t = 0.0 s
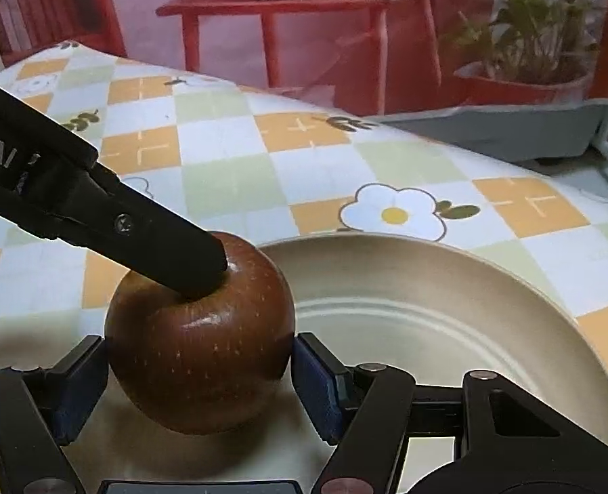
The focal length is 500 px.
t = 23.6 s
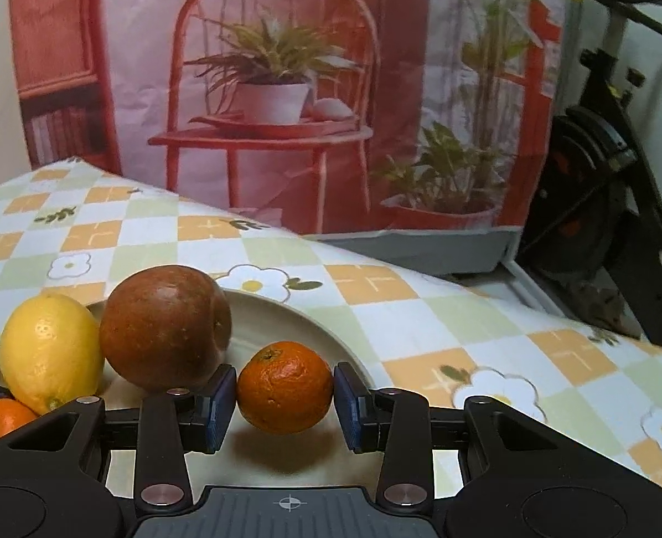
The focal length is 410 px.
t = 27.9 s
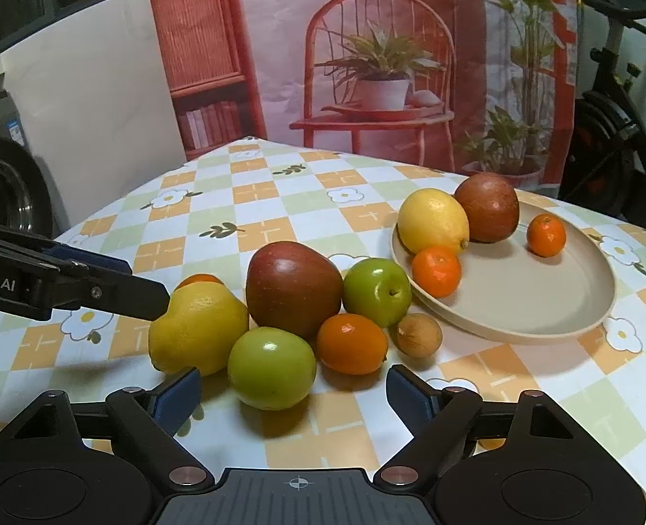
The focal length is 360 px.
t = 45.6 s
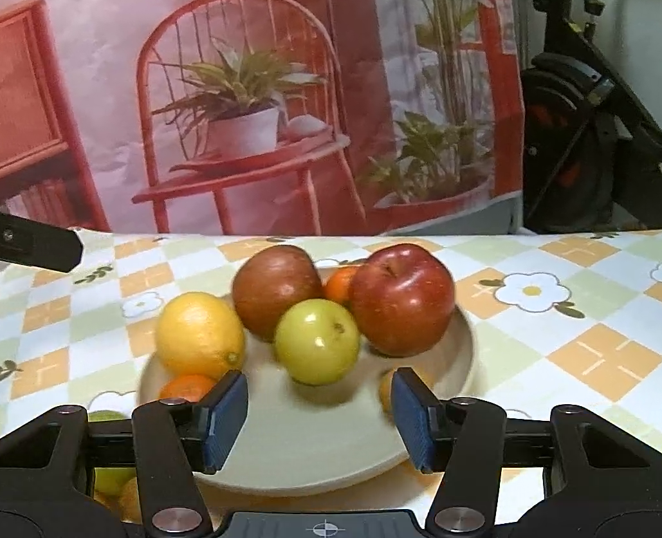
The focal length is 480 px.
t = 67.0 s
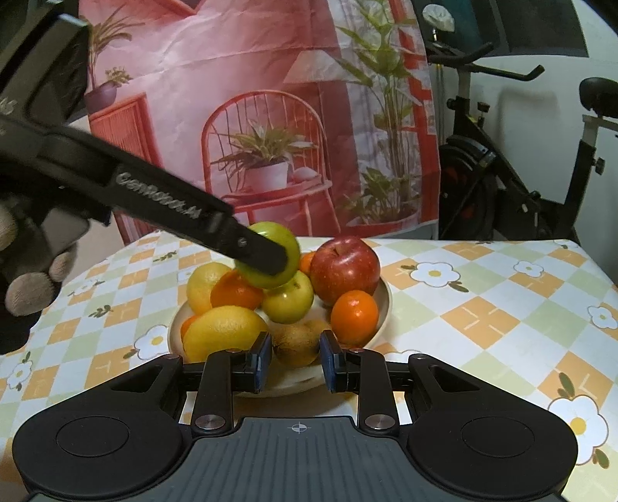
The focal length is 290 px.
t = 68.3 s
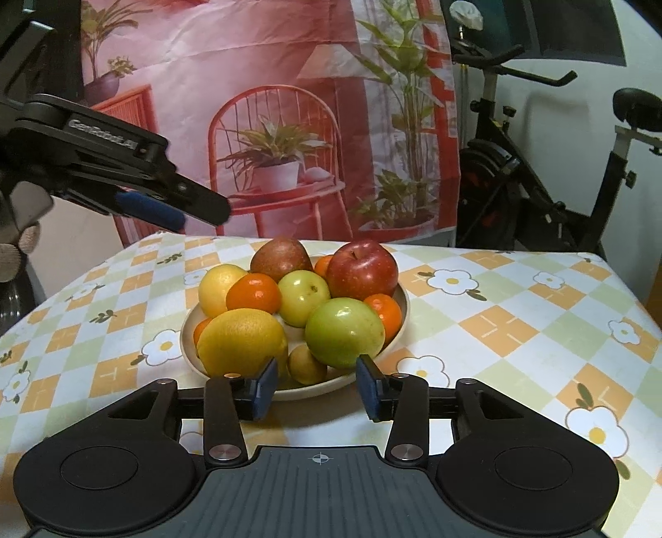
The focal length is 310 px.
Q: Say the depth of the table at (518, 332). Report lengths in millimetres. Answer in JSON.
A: {"result_mm": 222}
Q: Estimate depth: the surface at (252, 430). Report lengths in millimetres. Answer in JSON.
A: {"result_mm": 184}
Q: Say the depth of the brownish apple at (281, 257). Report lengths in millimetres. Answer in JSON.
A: {"result_mm": 279}
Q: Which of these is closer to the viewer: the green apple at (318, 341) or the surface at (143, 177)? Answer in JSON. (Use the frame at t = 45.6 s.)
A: {"result": "green apple at (318, 341)"}
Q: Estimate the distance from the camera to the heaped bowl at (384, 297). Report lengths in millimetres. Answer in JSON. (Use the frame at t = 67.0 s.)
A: {"result_mm": 230}
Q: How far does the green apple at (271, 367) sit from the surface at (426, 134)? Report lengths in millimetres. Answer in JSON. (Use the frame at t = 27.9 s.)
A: {"result_mm": 931}
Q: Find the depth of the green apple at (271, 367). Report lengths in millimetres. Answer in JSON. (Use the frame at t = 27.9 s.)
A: {"result_mm": 167}
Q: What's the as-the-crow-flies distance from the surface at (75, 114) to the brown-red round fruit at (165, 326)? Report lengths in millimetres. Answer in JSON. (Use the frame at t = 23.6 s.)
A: {"result_mm": 729}
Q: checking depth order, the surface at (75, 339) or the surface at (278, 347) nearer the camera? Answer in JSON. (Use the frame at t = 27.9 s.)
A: {"result": "surface at (278, 347)"}
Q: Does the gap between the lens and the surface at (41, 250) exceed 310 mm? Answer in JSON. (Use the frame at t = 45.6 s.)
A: {"result": false}
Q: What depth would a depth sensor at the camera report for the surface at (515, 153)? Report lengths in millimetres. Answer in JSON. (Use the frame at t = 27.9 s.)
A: {"result_mm": 1010}
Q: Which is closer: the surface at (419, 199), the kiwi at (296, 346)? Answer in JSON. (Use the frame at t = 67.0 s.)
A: {"result": "kiwi at (296, 346)"}
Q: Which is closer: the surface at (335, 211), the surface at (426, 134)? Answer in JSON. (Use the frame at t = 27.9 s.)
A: {"result": "surface at (335, 211)"}
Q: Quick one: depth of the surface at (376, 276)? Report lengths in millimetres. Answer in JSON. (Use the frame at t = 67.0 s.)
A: {"result_mm": 227}
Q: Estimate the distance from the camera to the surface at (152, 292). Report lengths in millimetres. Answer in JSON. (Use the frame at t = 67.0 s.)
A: {"result_mm": 368}
